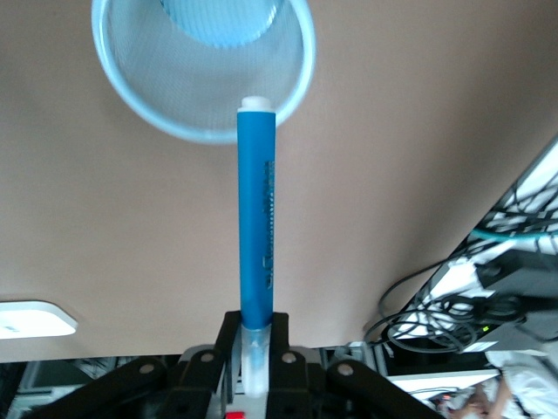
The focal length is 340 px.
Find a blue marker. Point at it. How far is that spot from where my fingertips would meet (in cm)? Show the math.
Where the fingertips would meet: at (259, 333), depth ≈ 16.4 cm
Blue marker: at (256, 115), depth ≈ 12.1 cm
Forward = object depth - fingertip depth = 12.1 - 16.4 = -4.3 cm
Right of the fingertips ≈ 0.2 cm
Down from the fingertips ≈ -9.4 cm
Total distance = √(forward² + right² + down²) = √((-4.3)² + 0.2² + (-9.4)²) = 10.3 cm
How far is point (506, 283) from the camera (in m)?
0.56
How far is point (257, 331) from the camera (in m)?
0.14
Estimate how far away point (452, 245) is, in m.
0.49
